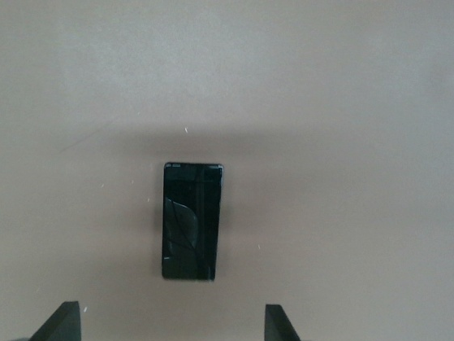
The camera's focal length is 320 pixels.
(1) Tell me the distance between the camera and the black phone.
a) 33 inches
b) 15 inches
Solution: b) 15 inches
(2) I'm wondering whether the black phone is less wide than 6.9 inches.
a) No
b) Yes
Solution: b) Yes
